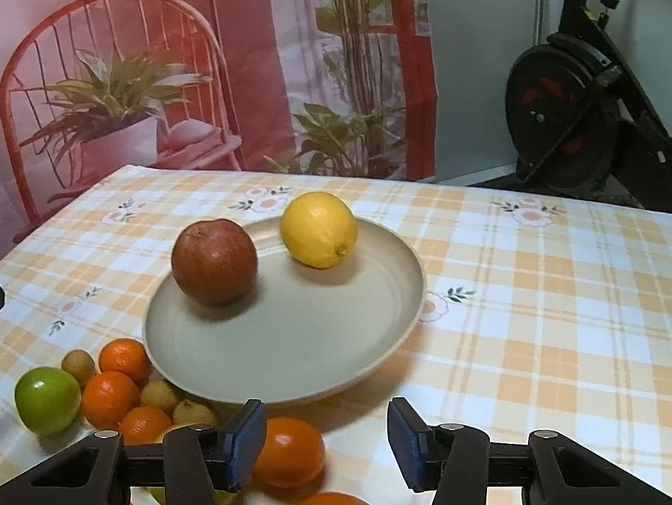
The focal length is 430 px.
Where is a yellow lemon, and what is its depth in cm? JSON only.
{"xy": [318, 227], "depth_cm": 30.7}
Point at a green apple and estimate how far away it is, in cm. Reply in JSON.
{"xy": [46, 393], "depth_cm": 22.7}
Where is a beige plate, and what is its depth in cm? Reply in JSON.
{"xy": [312, 331], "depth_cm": 28.7}
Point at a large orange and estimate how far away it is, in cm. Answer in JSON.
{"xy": [110, 393], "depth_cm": 22.7}
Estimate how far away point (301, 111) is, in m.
0.806
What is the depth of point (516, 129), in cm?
125.8
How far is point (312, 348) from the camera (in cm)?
27.6
